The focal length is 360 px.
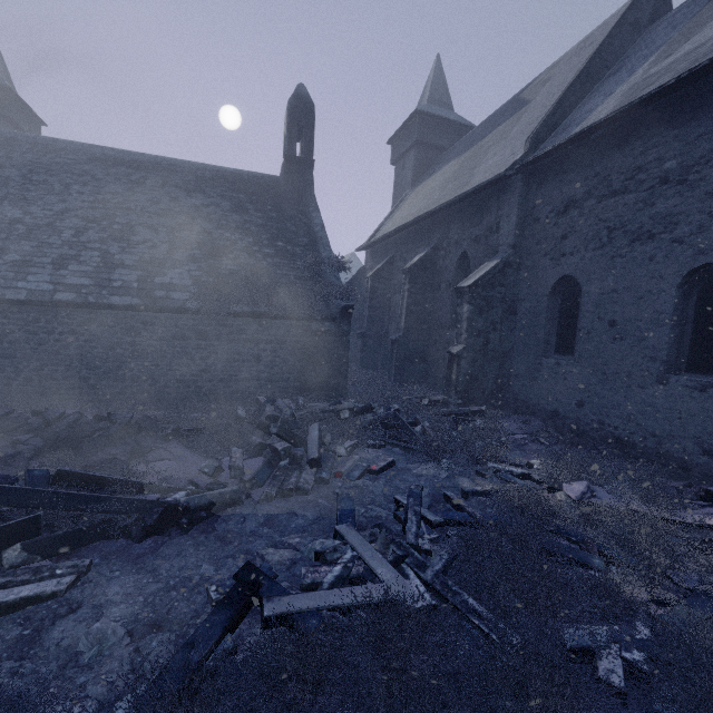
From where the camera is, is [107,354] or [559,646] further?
[107,354]

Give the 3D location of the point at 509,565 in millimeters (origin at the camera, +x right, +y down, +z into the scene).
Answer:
(1592, 2171, 3705)

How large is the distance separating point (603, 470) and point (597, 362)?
2643 mm

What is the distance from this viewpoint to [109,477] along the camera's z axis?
4.86 metres

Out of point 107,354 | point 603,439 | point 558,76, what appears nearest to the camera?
point 603,439

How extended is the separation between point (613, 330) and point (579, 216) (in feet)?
9.45

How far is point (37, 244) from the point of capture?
32.9ft

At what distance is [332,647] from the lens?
2.96 m

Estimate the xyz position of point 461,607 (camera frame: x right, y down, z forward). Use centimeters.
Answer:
(100, 239, 339)

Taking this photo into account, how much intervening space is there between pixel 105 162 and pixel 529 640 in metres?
18.3

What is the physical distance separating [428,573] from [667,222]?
7554mm

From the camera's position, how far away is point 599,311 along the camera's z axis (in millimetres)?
7902

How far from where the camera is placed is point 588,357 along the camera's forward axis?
812 cm

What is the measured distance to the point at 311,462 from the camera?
20.6ft

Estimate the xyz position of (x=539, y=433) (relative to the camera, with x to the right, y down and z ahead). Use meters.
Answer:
(4.63, 1.95, 9.00)

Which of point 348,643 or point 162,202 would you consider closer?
point 348,643

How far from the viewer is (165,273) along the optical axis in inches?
415

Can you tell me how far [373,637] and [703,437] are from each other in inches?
261

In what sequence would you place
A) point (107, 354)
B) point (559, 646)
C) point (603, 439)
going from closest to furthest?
point (559, 646) → point (603, 439) → point (107, 354)

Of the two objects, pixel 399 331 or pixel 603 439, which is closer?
pixel 603 439

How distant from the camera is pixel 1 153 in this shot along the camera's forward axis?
12.5m

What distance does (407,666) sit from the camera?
2504mm

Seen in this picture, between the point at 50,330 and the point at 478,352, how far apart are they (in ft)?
37.4
